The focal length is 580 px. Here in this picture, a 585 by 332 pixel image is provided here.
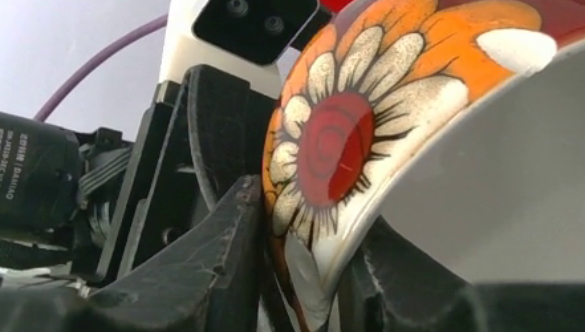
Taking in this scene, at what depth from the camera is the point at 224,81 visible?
8.13 inches

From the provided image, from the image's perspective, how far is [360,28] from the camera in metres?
0.115

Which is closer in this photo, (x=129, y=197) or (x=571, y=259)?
(x=571, y=259)

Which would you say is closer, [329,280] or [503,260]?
[329,280]

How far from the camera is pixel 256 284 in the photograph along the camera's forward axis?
0.428 feet

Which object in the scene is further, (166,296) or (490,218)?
(490,218)

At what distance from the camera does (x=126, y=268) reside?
20.0 centimetres

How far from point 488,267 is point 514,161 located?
0.032 metres

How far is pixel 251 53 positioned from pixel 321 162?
0.144m

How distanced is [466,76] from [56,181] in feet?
0.708

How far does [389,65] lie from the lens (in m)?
0.103

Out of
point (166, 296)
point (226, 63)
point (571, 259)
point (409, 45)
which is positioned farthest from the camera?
point (226, 63)

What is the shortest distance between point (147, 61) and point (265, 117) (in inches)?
21.87

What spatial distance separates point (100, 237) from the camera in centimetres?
28.0

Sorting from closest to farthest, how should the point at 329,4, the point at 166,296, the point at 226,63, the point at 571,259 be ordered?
the point at 166,296, the point at 571,259, the point at 226,63, the point at 329,4

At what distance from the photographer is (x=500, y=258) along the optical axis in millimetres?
167

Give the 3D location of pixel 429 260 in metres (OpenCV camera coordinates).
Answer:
(0.022, 0.015, 0.094)

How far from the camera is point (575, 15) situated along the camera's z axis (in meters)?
0.093

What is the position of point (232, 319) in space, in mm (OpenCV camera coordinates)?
(-9, 24, 94)

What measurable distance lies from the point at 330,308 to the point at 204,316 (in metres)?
0.044

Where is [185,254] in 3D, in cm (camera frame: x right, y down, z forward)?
(-1.8, 1.5, 9.7)

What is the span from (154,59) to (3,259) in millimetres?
486

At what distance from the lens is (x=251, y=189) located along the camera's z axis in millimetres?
137
